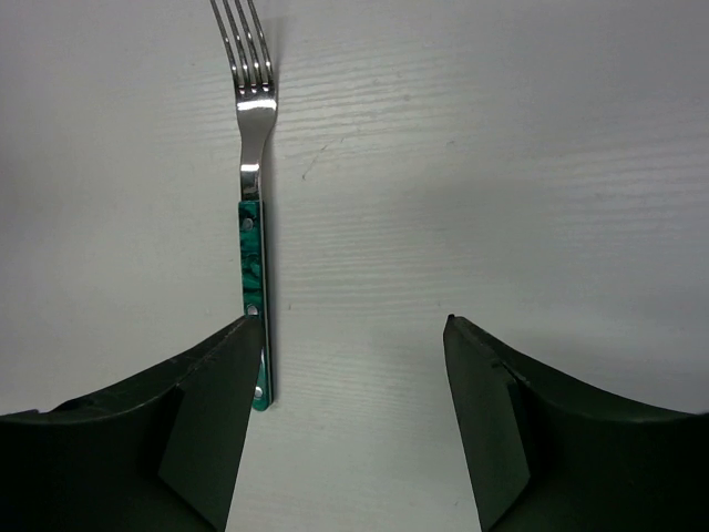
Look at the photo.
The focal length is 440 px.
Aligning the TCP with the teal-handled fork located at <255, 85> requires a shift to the left.
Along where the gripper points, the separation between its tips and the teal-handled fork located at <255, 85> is one hundred thirty-two millimetres.
